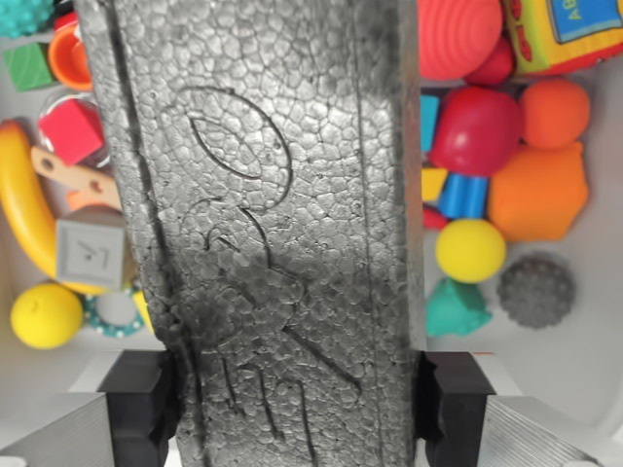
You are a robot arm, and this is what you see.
Say which is more distant from the camera: the spot at pixel 234,47 or the spot at pixel 35,360. -> the spot at pixel 35,360
How far does the spot at pixel 65,152 lie from the point of view of this shot? -> 43.3 cm
The spot at pixel 127,38 — depth? -> 11.0 cm
Distance, the spot at pixel 112,63 to the spot at pixel 362,118? -> 5.8 cm
Roughly how far is the spot at pixel 65,152 from the spot at pixel 234,47 in the actual scene? -> 38.5 cm
How far off is the spot at pixel 127,38 from the spot at pixel 35,360? -> 49.0 cm
What's the depth of the spot at pixel 112,63 in this frame? -> 11.2 cm
In this photo, does the spot at pixel 278,227 lie less than 4.9 cm from the point the shot was taken from? -> no
